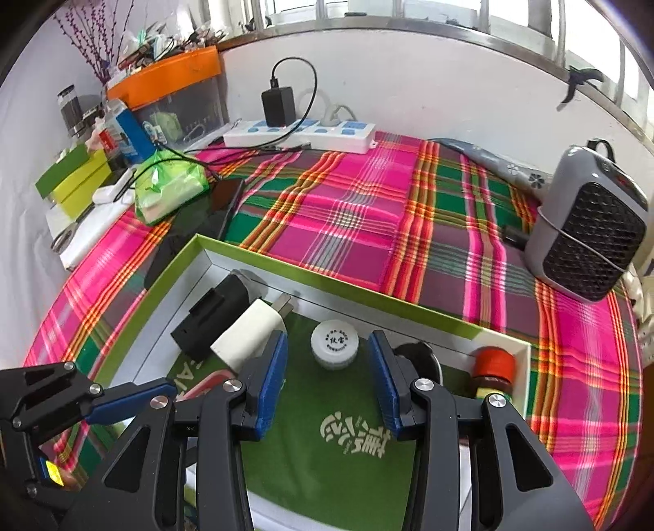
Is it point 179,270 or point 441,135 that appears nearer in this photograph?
point 179,270

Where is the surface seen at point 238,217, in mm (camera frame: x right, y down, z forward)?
(-89, -58, 245)

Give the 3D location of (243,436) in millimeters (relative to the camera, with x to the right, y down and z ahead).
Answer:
(-27, 53, 66)

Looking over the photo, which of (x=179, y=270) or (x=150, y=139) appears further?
(x=150, y=139)

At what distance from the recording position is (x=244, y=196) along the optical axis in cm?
26.8

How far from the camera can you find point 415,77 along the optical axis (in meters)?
0.297

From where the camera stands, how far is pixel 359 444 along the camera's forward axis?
0.116m

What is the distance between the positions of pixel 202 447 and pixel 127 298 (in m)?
0.222

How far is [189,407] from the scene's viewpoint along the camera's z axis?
6.7cm

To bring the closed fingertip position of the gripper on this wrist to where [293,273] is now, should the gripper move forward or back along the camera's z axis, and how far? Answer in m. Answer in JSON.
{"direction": "forward", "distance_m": 0.023}

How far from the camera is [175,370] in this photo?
0.466ft

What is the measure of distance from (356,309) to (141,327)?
148 mm

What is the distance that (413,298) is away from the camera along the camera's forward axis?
0.582 feet

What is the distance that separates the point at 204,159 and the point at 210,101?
0.206m

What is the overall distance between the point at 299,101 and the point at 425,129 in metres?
0.251

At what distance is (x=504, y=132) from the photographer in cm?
28.7

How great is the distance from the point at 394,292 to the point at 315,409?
10.0cm

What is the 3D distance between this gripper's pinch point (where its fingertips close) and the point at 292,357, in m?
0.033

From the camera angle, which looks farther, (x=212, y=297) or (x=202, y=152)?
(x=202, y=152)

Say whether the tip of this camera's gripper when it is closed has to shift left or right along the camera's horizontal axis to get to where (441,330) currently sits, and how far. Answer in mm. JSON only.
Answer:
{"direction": "right", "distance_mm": 67}

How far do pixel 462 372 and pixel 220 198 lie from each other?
0.284 meters

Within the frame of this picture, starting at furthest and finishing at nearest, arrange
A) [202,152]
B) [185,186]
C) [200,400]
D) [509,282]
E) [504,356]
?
1. [202,152]
2. [185,186]
3. [509,282]
4. [504,356]
5. [200,400]

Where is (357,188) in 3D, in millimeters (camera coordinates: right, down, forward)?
(36, -95, 267)

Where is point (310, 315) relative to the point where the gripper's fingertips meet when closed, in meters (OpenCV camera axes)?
(-0.011, -0.009, 0.036)

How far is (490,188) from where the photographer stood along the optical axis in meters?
0.270

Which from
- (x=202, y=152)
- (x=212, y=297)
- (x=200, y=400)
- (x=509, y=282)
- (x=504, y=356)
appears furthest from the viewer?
(x=202, y=152)

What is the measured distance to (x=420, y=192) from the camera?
0.262 metres
